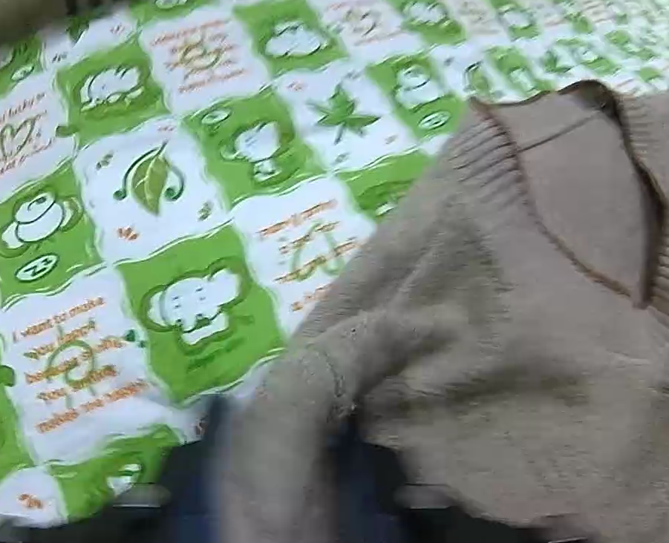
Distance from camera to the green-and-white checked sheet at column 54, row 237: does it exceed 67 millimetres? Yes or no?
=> yes
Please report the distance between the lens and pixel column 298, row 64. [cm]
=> 17.4 centimetres
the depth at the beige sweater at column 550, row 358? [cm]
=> 12.5 centimetres
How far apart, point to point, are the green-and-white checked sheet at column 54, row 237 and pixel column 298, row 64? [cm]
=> 11.5 centimetres
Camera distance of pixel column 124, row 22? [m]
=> 0.159 metres
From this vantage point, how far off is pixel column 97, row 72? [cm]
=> 15.0 centimetres
